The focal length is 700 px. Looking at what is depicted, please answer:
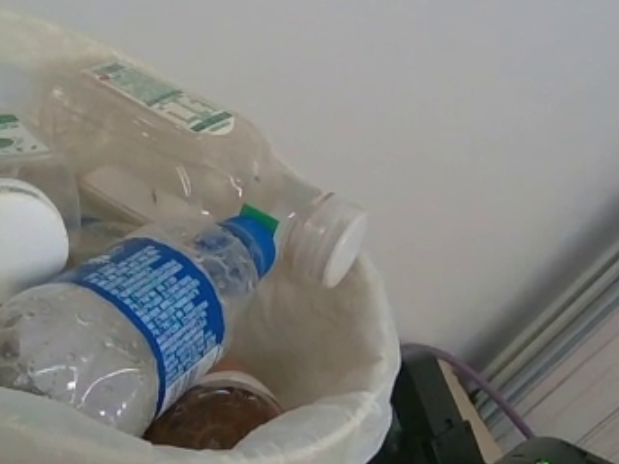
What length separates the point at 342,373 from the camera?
30.1 centimetres

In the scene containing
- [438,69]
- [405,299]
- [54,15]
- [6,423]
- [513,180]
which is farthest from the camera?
[405,299]

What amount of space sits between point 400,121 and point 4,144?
0.49 metres

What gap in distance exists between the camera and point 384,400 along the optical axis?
258 mm

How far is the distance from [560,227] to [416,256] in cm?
20.2

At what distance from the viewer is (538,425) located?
0.93 meters

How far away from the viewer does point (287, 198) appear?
0.33 m

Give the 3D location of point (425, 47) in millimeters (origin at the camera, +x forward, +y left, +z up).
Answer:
(680, -107, 170)

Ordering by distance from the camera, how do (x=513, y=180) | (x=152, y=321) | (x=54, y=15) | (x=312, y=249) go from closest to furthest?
(x=152, y=321) → (x=312, y=249) → (x=54, y=15) → (x=513, y=180)

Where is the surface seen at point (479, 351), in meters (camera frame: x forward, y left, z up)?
(1.029, -0.247, -0.175)

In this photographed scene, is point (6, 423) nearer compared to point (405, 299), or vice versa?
point (6, 423)

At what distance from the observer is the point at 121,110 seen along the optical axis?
0.33m

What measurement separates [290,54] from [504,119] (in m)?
0.27

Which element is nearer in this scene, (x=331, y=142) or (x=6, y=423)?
(x=6, y=423)

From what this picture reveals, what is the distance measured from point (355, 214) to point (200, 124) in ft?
0.26

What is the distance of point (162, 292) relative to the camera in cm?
22.3

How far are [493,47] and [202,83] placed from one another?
11.31 inches

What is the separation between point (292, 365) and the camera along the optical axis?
35.5cm

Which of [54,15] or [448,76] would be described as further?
[448,76]

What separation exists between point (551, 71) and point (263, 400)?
1.963ft

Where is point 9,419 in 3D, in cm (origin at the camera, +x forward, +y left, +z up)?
(15.4, 6.9, -4.3)

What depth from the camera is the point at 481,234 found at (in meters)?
0.88

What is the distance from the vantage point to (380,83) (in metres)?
0.69
